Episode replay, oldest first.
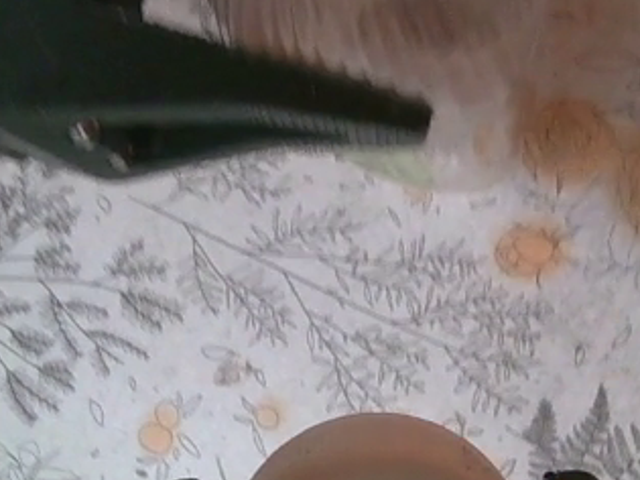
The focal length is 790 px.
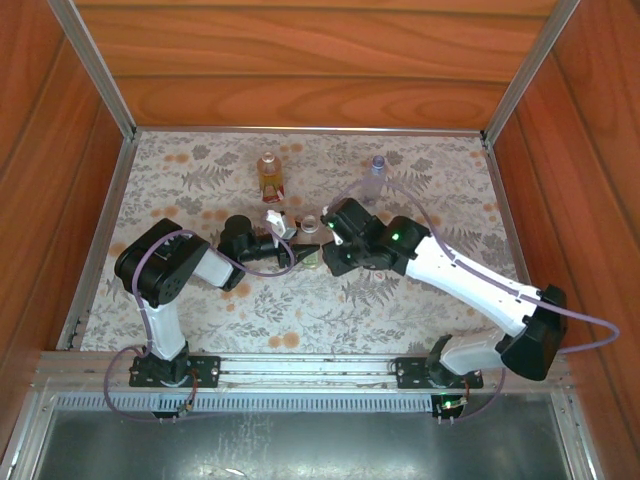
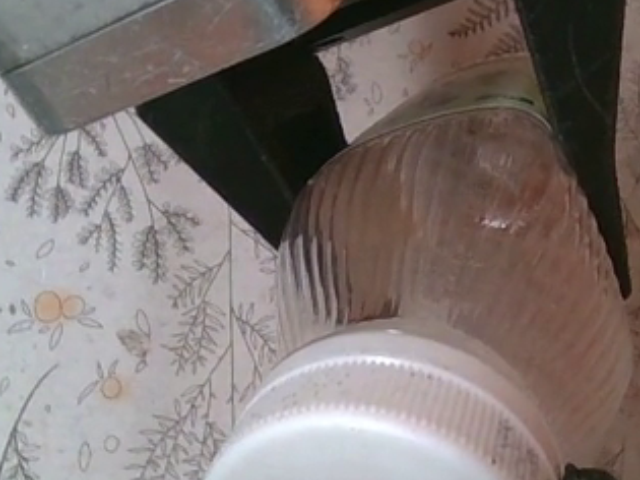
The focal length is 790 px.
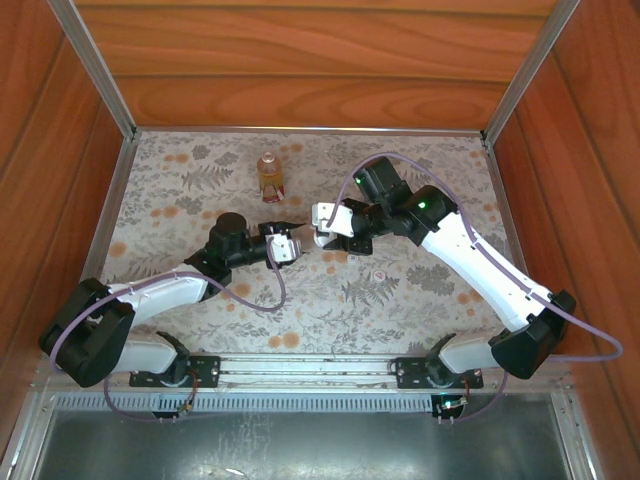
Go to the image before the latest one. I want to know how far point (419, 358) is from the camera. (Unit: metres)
0.084

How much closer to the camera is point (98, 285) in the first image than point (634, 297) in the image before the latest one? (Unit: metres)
0.078

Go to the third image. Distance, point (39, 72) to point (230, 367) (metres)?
0.256

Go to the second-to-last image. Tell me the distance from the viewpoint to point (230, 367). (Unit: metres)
0.336

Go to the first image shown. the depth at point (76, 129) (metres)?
0.144

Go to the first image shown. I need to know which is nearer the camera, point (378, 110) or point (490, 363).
point (378, 110)

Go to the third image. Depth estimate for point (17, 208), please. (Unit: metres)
0.337

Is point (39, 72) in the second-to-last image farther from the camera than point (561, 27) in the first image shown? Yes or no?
no

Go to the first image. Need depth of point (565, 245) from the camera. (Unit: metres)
0.262

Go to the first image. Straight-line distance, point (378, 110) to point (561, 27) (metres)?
0.148

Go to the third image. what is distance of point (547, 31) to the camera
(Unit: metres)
0.129

